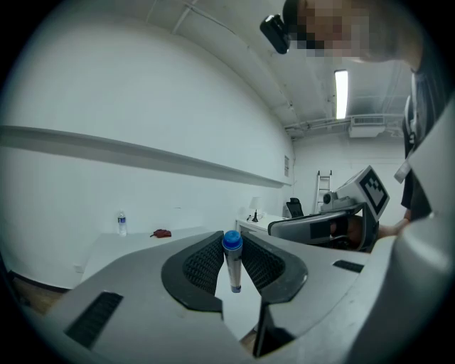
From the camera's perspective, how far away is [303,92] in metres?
1.49

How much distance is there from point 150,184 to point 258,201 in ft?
4.03

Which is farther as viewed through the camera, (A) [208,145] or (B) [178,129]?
(A) [208,145]

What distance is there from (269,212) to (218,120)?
77.09 inches

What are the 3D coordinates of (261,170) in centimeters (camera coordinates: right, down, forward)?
(51.9, -16.3, 164.7)

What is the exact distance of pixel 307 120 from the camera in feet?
7.39

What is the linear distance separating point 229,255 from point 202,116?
1.06 meters

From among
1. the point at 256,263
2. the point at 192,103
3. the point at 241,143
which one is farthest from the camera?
the point at 241,143

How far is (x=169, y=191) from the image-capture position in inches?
32.79

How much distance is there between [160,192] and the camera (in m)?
0.78

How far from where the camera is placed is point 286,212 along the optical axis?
283.6cm

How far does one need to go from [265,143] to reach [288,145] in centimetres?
170.2

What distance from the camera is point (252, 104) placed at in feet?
4.94

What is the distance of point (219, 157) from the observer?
3.381 feet

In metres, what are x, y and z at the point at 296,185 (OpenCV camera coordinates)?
(2.172, 0.150, 3.150)

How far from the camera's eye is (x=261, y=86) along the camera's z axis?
1.49 metres

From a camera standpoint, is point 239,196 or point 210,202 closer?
point 210,202

